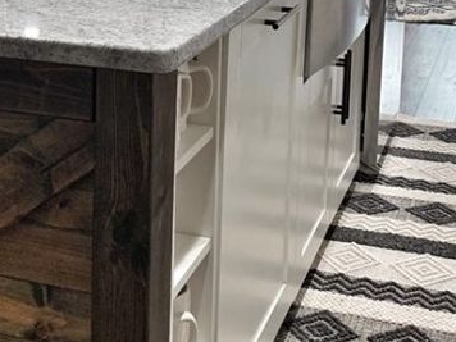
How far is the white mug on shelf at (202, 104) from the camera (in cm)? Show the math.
Opposite edges: (187, 66), (185, 127)
Physical span ≈ 9.6 cm
Apparent span = √((187 − 185)² + (127 − 66)²) = 61 px
Focal length ≈ 1110 px
Distance from the camera = focal length × physical span / apparent span = 1110 × 9.6 / 61 = 174.7 cm
